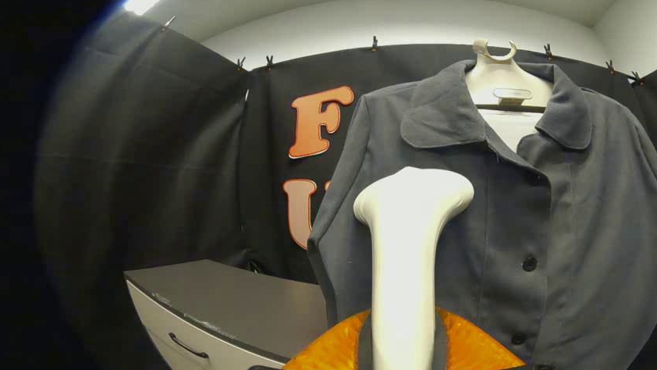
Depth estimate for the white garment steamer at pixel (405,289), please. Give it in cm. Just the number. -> 11
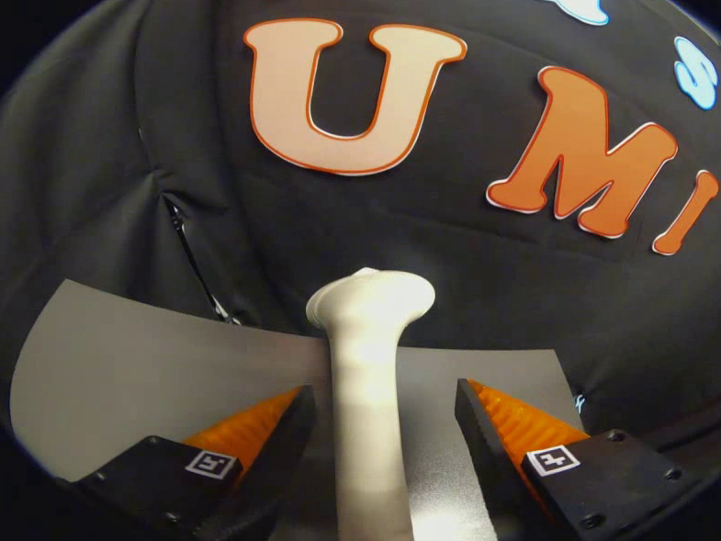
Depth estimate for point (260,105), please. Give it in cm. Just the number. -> 45
